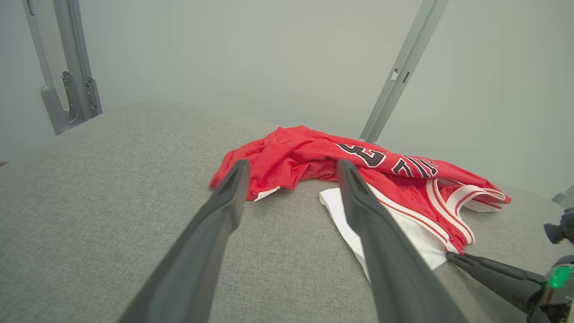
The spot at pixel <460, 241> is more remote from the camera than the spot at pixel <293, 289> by 7.7 centimetres.
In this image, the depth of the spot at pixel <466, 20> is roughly 54.0 centimetres.
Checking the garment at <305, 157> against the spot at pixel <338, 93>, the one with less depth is the garment at <305, 157>.
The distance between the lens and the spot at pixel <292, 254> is 21.2 centimetres.
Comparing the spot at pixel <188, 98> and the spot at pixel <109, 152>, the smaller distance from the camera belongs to the spot at pixel <109, 152>.
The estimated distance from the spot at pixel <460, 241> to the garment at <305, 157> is 21.8 centimetres.
